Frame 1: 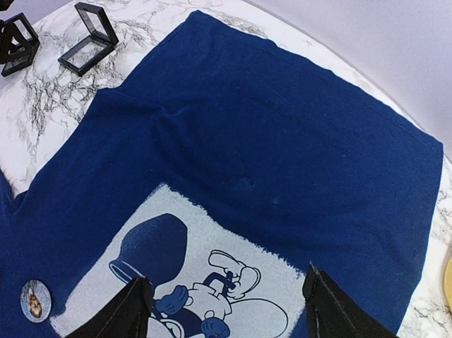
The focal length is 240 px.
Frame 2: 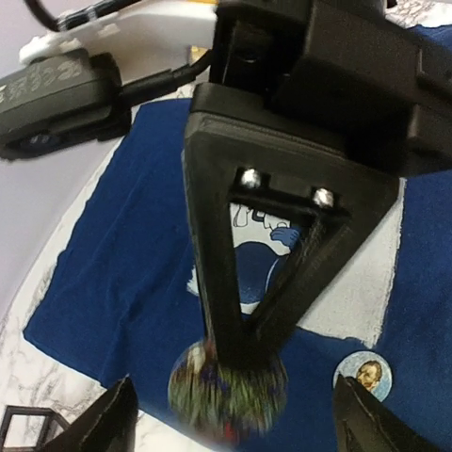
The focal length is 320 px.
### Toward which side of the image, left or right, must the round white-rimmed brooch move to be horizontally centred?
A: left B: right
A

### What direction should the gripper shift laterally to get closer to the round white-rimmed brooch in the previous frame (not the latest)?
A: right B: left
B

